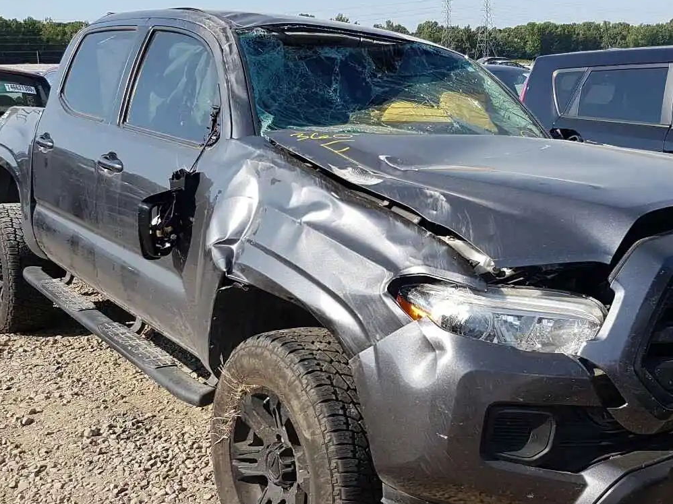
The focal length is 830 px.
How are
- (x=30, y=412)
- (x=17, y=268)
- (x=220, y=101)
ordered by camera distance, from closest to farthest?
(x=220, y=101), (x=30, y=412), (x=17, y=268)

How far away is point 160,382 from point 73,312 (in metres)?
1.26

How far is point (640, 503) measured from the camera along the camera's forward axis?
205 cm

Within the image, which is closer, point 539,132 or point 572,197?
point 572,197

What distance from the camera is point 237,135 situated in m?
3.14

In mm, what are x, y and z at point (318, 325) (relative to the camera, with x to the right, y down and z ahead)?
(-58, 246, 2748)

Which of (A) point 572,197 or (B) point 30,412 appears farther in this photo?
(B) point 30,412

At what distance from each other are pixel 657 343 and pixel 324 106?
1749 mm

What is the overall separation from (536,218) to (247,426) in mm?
1229

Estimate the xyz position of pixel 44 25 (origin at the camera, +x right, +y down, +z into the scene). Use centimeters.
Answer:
(-1302, -1015, 3865)

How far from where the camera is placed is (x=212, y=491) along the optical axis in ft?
11.1

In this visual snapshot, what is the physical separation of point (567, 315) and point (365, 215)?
26.7 inches

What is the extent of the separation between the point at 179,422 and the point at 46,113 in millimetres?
1984

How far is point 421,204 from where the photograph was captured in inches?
94.3

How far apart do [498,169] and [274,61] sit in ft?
3.99

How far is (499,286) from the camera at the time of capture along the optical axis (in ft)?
7.16

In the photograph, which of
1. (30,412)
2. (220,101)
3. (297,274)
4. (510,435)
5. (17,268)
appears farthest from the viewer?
(17,268)

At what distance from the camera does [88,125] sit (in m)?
4.31

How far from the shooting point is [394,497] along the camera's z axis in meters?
2.28

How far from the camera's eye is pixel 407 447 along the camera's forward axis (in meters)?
2.17

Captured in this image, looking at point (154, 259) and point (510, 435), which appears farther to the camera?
point (154, 259)

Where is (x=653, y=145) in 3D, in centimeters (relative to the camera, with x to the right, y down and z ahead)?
(230, -78, 588)

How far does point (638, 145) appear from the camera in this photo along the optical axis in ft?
19.6
